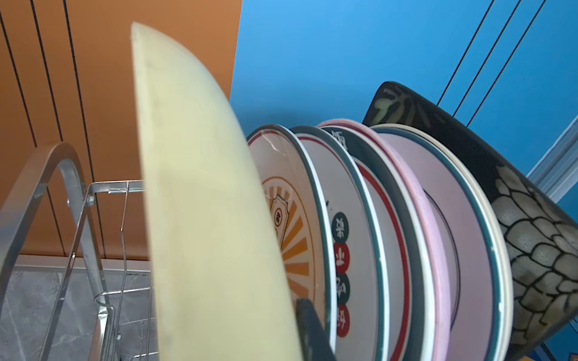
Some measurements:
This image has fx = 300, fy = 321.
The surface at (449, 166) is at a depth of 19.7 cm.
The range from the camera to the surface at (573, 15) is 41.4 cm.
The surface at (520, 88) appears at a camera distance of 47.9 cm.
The depth of the surface at (287, 32) is 37.5 cm.
